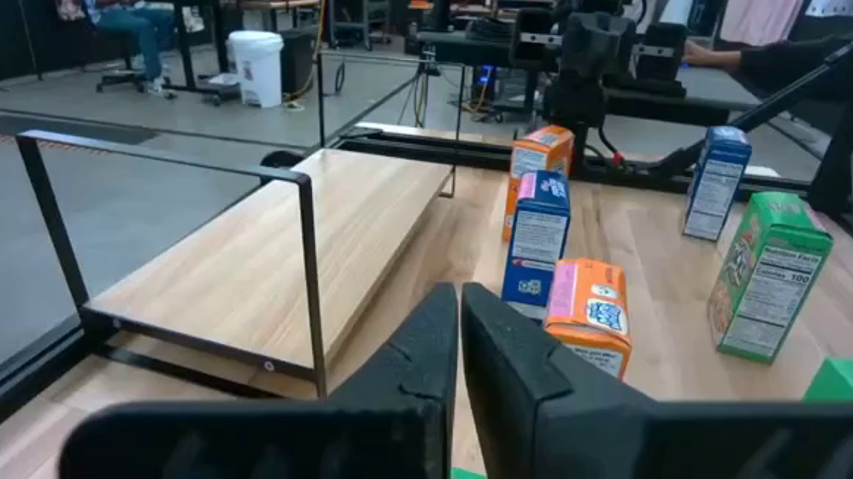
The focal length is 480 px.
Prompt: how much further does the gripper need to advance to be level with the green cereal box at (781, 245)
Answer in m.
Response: 0.224 m

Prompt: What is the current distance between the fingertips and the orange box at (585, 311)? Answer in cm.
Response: 15.5 cm

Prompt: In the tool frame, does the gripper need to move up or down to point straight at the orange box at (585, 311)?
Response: Down

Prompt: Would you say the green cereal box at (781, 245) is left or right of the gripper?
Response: Right

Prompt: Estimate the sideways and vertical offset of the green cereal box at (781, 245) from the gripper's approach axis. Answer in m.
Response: 0.259 m right, then 0.081 m down

